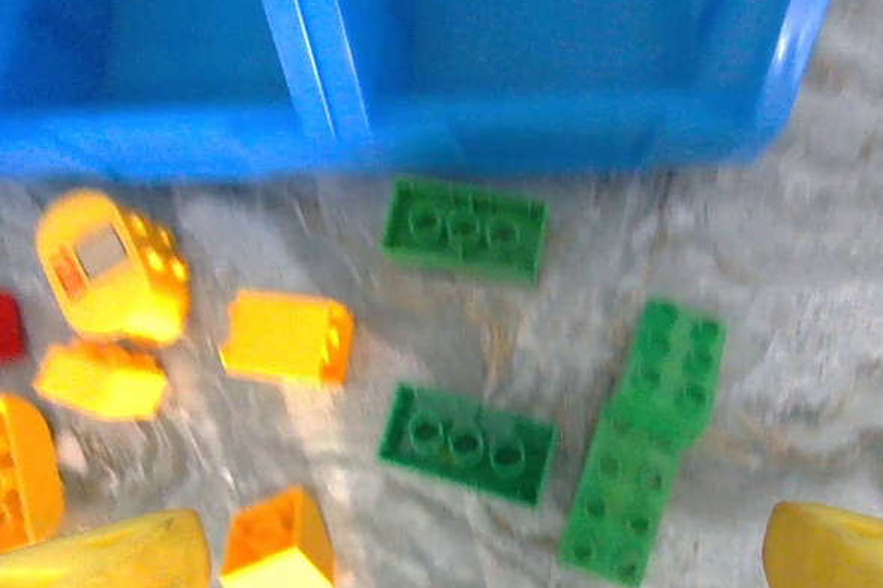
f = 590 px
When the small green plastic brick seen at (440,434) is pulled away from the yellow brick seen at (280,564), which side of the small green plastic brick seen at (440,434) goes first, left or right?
right

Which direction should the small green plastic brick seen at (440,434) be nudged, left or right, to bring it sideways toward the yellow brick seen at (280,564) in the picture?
left

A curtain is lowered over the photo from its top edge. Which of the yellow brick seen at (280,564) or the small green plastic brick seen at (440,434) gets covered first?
the small green plastic brick

